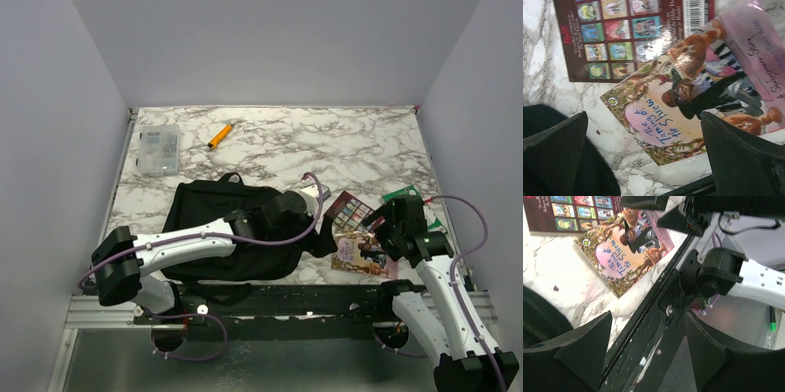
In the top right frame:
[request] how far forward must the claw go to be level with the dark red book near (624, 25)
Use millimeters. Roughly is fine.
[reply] Something like 115 millimeters.
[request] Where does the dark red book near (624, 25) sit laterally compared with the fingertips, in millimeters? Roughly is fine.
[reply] It's 23 millimeters left.
